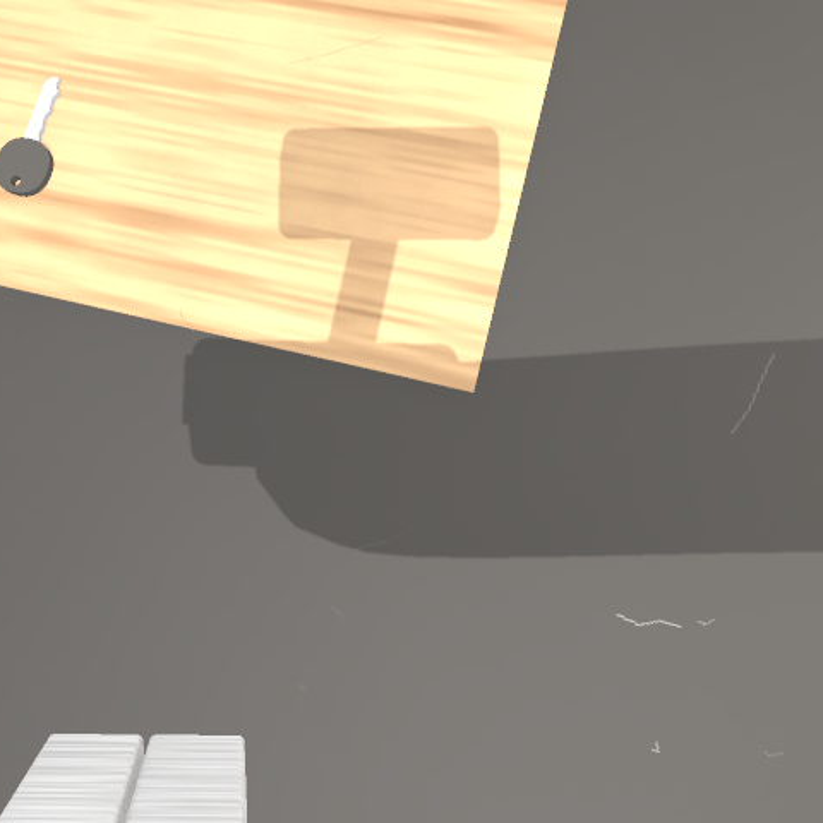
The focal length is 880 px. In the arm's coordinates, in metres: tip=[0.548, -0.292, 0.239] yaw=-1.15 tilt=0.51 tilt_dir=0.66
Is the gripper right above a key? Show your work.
Key: pixel (30, 150)
Where the gripper would land: (364, 615)
Offset right in the picture ≈ -0.126 m
Offset up in the picture ≈ 0.169 m
Picture right, in the arm's axes = (cos(yaw), sin(yaw)) = (cos(-1.15), sin(-1.15)) = (0.408, -0.913)
Picture up, in the arm's axes = (-sin(yaw), cos(yaw)) = (0.913, 0.408)
Move = offset right * picture right + offset up * picture up = -0.126 * (0.408, -0.913) + 0.169 * (0.913, 0.408) = (0.103, 0.184) m
New position = tip + move = (0.548, -0.292) + (0.103, 0.184) = (0.651, -0.108) m
Distance to move = sqrt(0.103^2 + 0.184^2) = 0.211 m
Lined up (within 0.02 m)? 0.211 >= 0.02, so no
